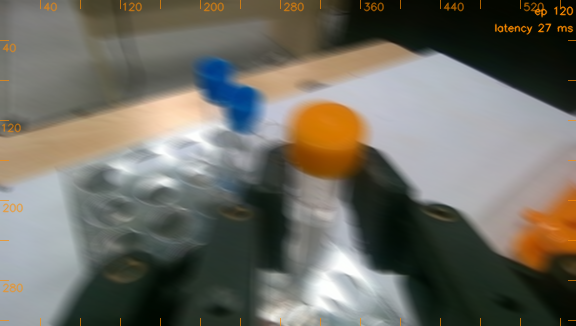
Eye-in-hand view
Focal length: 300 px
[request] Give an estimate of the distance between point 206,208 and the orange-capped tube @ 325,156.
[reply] 8.4 cm
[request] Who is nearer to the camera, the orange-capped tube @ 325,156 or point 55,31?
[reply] the orange-capped tube @ 325,156
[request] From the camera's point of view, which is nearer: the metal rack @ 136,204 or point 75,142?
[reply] the metal rack @ 136,204
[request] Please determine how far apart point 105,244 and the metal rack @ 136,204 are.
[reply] 2.3 cm
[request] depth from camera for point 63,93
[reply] 150.8 cm
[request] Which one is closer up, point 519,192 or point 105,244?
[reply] point 105,244
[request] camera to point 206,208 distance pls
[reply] 14.7 cm
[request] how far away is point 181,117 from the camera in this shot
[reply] 34.8 cm
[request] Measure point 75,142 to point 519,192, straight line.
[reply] 44.6 cm
